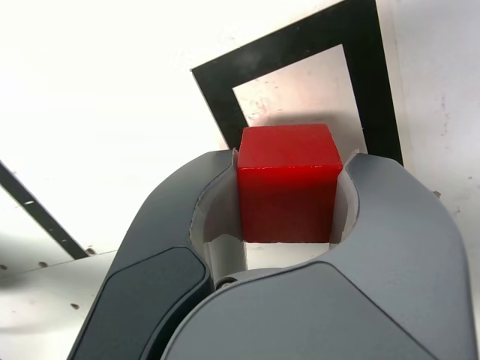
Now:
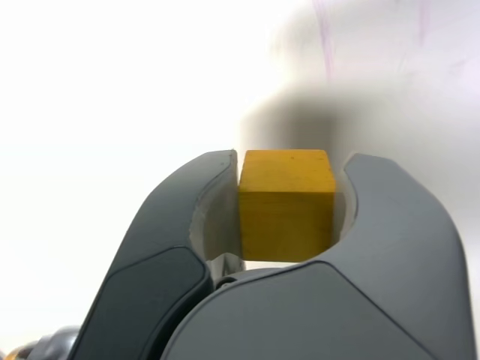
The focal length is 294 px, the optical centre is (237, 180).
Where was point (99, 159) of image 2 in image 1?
out of view
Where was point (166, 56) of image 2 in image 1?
out of view
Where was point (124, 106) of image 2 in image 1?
out of view
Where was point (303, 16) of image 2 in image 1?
out of view
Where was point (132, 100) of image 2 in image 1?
out of view
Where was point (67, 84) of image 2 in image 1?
out of view
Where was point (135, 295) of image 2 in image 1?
on the gripper
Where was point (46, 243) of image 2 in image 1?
out of view
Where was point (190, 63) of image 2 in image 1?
out of view
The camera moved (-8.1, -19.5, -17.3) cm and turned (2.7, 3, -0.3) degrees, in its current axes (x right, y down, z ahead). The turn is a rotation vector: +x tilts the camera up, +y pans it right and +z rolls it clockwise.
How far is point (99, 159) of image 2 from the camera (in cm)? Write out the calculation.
In image 1: out of view, so can't triangulate
Estimated depth ≈ 26.4 cm
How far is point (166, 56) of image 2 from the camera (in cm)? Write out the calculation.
In image 1: out of view, so can't triangulate
Estimated depth ≈ 21.3 cm
